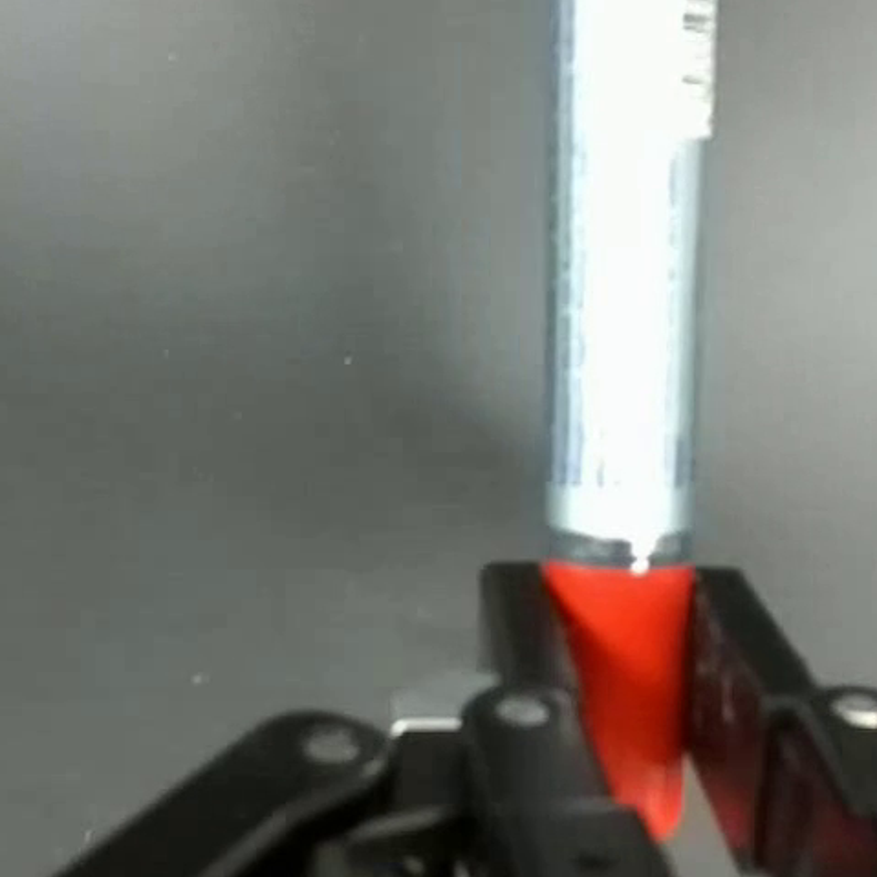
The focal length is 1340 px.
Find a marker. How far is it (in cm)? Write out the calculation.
Pixel: (623, 260)
Opposite edges: (550, 335), (695, 335)
Span in pixels = 695 − 550 = 145 px
Physical span ≈ 1.6 cm
Distance from the camera = focal length × physical span ÷ span in pixels = 1340 × 1.6 ÷ 145 = 14.8 cm
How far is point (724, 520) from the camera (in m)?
0.255
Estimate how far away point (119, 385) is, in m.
0.256
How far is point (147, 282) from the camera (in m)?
0.250
